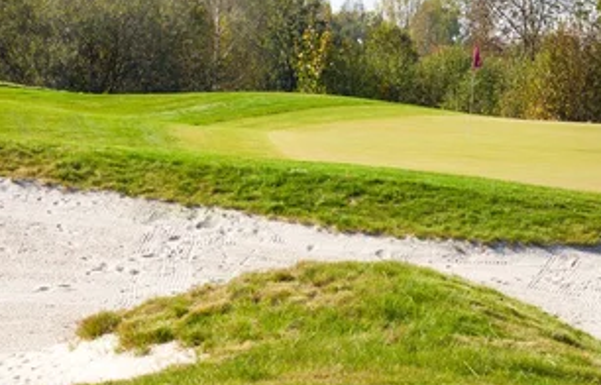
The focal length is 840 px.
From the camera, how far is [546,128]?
95.4 ft

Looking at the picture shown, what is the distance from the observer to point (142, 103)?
35.4 m

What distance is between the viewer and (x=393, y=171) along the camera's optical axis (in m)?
18.3

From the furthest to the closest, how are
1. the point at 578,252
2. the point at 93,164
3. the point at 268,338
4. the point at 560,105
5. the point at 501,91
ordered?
the point at 501,91 → the point at 560,105 → the point at 93,164 → the point at 578,252 → the point at 268,338

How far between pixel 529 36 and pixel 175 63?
26.6 meters

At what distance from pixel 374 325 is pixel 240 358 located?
1.65 meters

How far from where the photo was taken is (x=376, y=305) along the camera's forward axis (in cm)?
961

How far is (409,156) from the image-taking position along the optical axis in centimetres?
2318

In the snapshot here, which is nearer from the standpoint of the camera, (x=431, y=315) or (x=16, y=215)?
(x=431, y=315)

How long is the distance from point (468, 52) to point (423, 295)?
59054 mm

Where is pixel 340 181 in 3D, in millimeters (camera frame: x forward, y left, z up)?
(17420, -842, 228)

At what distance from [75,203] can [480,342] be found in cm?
924

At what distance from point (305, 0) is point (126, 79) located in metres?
18.2

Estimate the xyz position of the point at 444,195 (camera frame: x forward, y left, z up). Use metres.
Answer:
(16.82, -2.92, -0.06)

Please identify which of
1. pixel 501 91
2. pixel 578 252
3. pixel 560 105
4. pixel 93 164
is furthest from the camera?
pixel 501 91

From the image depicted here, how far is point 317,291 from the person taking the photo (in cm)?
1014

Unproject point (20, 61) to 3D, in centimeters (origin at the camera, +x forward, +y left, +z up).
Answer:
(5381, 1775, 832)

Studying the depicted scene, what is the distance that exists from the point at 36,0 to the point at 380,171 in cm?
4169

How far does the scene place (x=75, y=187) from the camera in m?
16.4

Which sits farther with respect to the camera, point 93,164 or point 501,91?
point 501,91

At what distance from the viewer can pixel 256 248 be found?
1433cm

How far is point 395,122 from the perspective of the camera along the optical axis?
3175 cm

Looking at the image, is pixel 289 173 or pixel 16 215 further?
pixel 289 173
